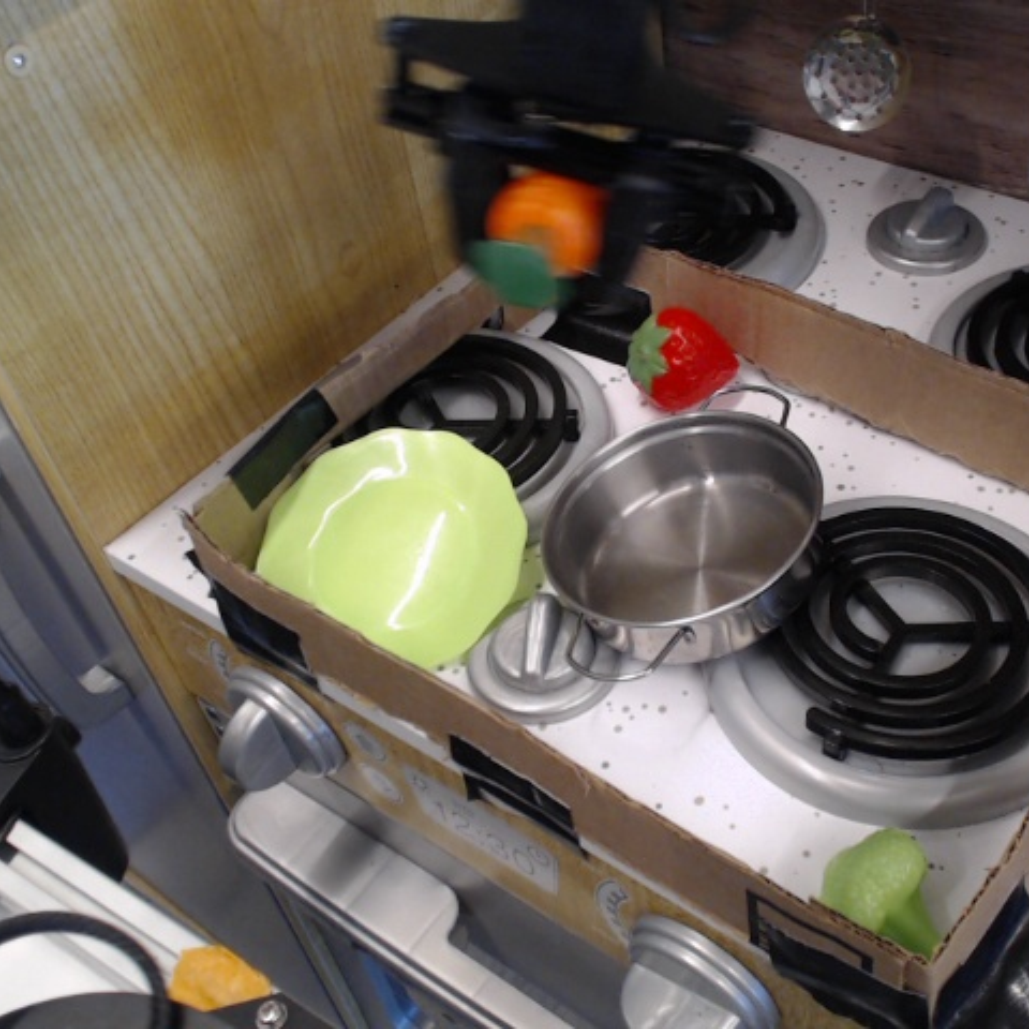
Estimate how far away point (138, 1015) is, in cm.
27.0
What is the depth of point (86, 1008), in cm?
27.1
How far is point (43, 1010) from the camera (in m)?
0.272
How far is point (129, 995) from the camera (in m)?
0.273
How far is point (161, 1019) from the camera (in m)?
0.269
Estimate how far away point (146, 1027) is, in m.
0.268
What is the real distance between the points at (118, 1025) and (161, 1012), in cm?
0.9
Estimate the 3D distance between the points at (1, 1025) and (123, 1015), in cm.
2.5
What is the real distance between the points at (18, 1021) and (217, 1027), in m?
0.043
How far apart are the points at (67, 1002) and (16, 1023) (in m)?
0.010
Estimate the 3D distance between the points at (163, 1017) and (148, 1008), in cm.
0.4
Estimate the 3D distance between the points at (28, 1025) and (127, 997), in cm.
2.0
